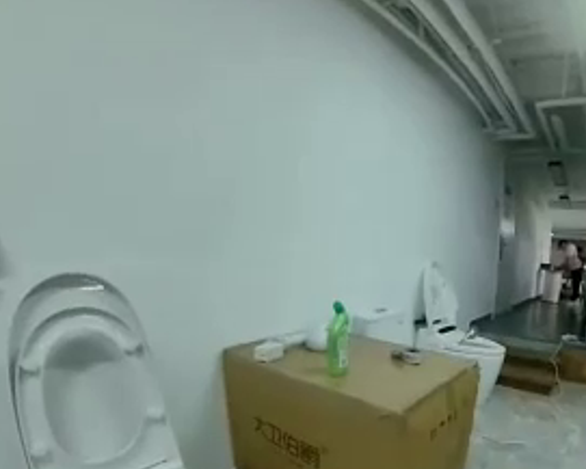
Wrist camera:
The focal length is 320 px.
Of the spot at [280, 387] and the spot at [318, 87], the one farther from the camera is the spot at [318, 87].
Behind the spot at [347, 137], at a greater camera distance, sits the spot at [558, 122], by 0.96 m.
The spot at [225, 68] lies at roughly 1.30 m from the camera.
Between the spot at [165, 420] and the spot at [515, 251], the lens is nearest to the spot at [165, 420].
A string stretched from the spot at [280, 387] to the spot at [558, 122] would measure 3.63 m.
